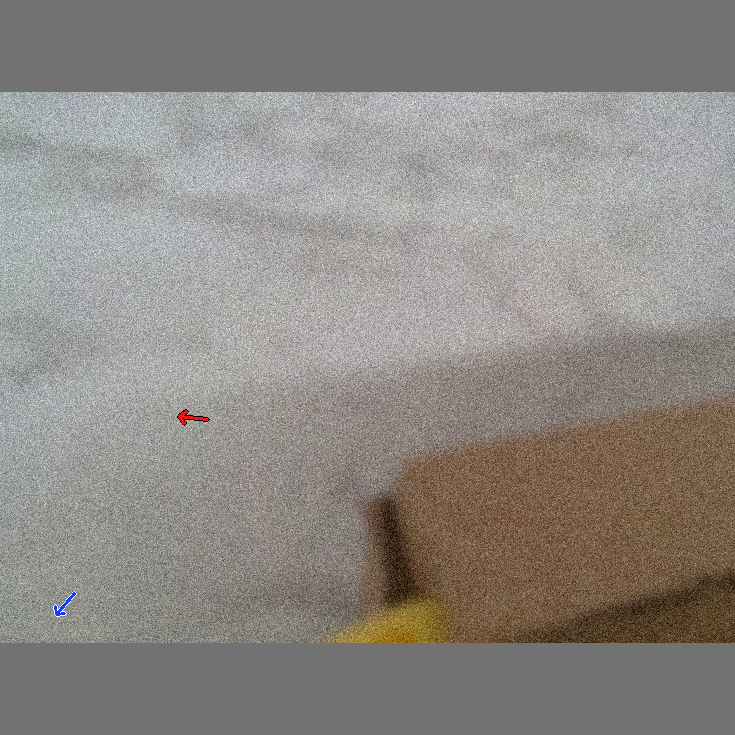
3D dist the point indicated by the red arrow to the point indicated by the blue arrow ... 8.7 cm
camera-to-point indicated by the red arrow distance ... 30.0 cm
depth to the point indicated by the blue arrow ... 25.7 cm
